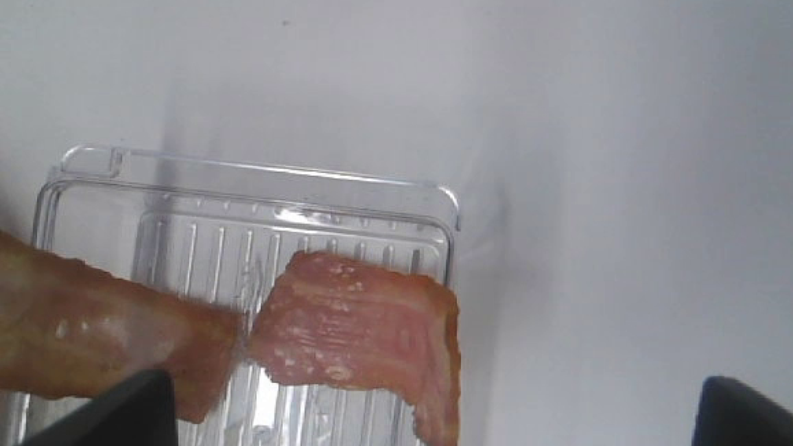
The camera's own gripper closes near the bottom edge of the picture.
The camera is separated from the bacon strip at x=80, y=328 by 22.9cm.
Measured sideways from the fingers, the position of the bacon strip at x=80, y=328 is 11.7cm left.
